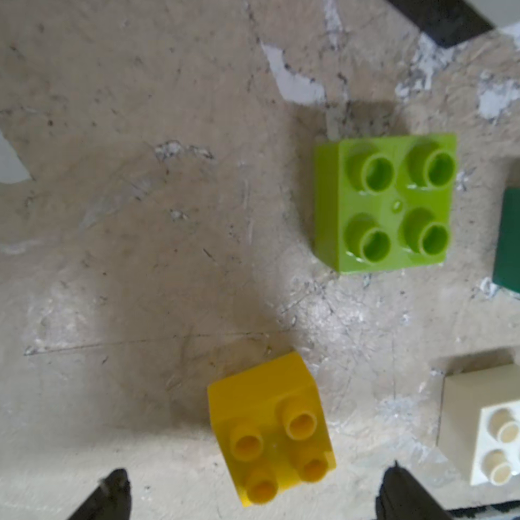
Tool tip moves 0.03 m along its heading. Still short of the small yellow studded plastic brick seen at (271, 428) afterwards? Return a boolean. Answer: false
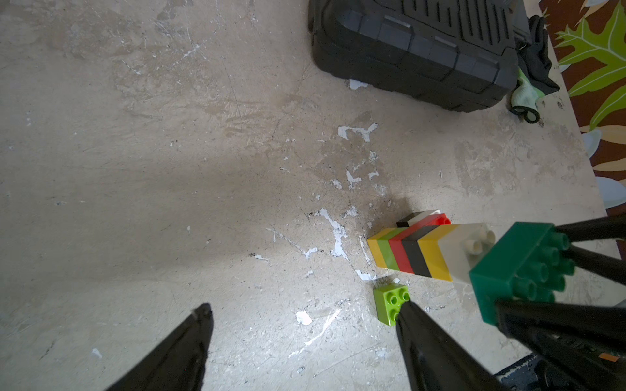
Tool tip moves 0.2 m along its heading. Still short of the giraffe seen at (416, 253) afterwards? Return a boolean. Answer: false
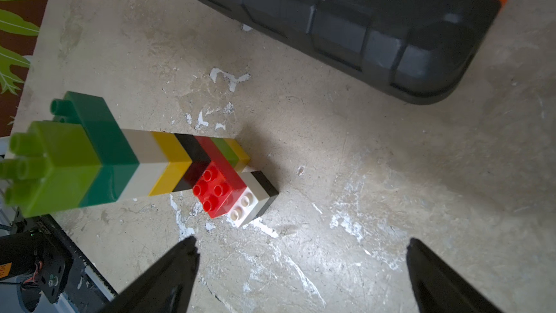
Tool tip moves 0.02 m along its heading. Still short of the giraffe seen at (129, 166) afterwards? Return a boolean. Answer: true
